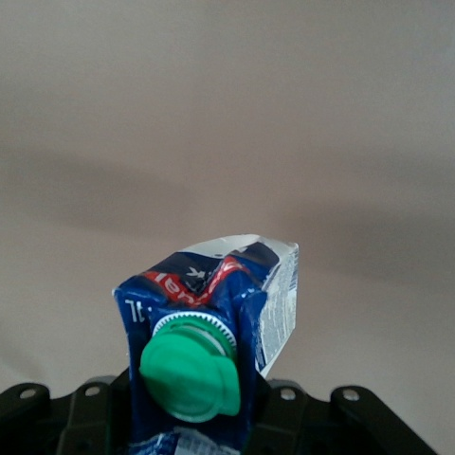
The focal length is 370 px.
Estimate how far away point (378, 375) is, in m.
0.638
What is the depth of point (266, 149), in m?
0.492
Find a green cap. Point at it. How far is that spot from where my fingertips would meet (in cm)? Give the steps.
Where the fingertips would meet: pixel (198, 362), depth ~ 16.4 cm
Green cap: pixel (187, 362), depth ~ 11.4 cm
Forward = object depth - fingertip depth = 11.4 - 16.4 = -5.0 cm
Right of the fingertips ~ 0.0 cm
Down from the fingertips ~ -1.8 cm
Distance = sqrt(forward**2 + right**2 + down**2) = sqrt((-5.0)**2 + 0.0**2 + (-1.8)**2) = 5.3 cm
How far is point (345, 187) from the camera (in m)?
0.502
